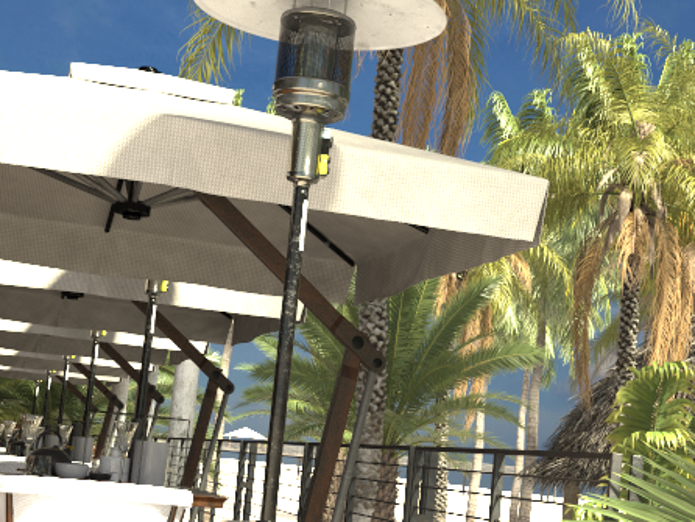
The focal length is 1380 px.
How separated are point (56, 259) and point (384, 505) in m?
14.5

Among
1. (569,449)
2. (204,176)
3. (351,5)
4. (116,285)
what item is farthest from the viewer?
(569,449)

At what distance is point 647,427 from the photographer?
42.1 feet

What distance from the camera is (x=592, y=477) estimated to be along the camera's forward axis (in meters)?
21.7

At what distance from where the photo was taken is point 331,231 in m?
6.33

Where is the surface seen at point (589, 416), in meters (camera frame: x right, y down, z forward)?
(4.08, 2.62, 22.98)

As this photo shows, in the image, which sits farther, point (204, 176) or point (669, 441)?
point (669, 441)

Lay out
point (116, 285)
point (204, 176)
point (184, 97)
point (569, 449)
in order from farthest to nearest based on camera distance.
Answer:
point (569, 449) > point (116, 285) > point (184, 97) > point (204, 176)

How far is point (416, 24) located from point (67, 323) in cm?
625

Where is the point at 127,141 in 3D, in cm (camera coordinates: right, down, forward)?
(-64, -35, 412)

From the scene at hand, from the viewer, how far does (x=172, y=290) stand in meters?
7.50

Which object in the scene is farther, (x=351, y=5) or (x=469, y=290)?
(x=469, y=290)

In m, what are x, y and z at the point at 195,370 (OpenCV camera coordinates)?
(-2.39, 1.73, 21.99)

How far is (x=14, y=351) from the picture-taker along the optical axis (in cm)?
1383

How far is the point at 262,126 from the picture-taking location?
175 inches

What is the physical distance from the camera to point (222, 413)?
868 centimetres

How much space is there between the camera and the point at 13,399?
109 ft

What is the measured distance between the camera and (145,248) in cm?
650

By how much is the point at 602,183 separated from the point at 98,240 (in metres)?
15.7

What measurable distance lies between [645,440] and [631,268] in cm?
917

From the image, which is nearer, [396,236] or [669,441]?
[396,236]

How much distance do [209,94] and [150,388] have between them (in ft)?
23.3

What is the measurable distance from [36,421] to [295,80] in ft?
7.01
